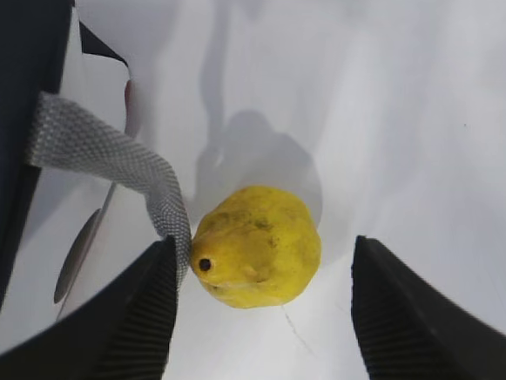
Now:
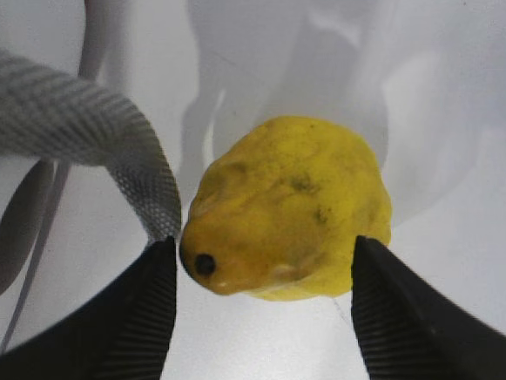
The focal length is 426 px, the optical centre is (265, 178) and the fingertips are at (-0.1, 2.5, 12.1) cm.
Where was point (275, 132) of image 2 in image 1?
[246, 195]
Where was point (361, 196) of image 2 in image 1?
[298, 233]
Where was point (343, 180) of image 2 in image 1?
[287, 223]
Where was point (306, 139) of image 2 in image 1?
[265, 199]
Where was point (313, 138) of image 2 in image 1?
[269, 198]
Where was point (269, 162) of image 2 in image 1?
[242, 212]
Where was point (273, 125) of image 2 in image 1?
[245, 191]
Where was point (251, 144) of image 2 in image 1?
[231, 202]
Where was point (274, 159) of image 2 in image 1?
[245, 210]
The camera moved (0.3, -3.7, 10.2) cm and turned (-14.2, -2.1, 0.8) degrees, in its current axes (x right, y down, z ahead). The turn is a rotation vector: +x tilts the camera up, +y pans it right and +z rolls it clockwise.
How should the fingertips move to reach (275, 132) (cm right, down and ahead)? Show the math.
Same point in image 1: (246, 195)
Lens distortion: small
Corrected for the turn = (246, 195) rotated by (14.2, 2.1, -0.8) degrees = (261, 88)
Disparity in y = 88 − 132 = -44 px
Pixels from centre = 88 − 178 = -90 px
Depth = (focal length × move down − pixels from centre × move ahead) / disparity = (426 × (-3.7) − (-90) × 10.2) / (-44) = (-1576.2 − (-918)) / (-44) = -658.2 / (-44) = 15.0 cm
Right of the camera = (x − centre x) × depth / focal length = (275 − 265) × 15.0 / 426 = 0.4 cm
Down from the camera = (y − centre y) × depth / focal length = (132 − 178) × 15.0 / 426 = -1.6 cm
Offset = (right, down, depth) − fingertips = (0.4, -1.6, 15.0) − (-0.1, 2.5, 12.1) = (0.5, -4.1, 2.9) cm
Would the fingertips close on that exact spot? no
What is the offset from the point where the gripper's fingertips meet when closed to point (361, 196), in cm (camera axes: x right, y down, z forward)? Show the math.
Same point in image 1: (298, 233)
Lens distortion: small
Corrected for the turn = (298, 233) rotated by (14.2, 2.1, -0.8) degrees = (314, 126)
Disparity in y = 126 − 196 = -70 px
Pixels from centre = 126 − 178 = -52 px
Depth = (focal length × move down − pixels from centre × move ahead) / disparity = (426 × (-3.7) − (-52) × 10.2) / (-70) = (-1576.2 − (-530.4)) / (-70) = -1045.8 / (-70) = 14.9 cm
Right of the camera = (x − centre x) × depth / focal length = (361 − 265) × 14.9 / 426 = 3.4 cm
Down from the camera = (y − centre y) × depth / focal length = (196 − 178) × 14.9 / 426 = 0.6 cm
Offset = (right, down, depth) − fingertips = (3.4, 0.6, 14.9) − (-0.1, 2.5, 12.1) = (3.5, -1.9, 2.8) cm
Would the fingertips close on that exact spot? no
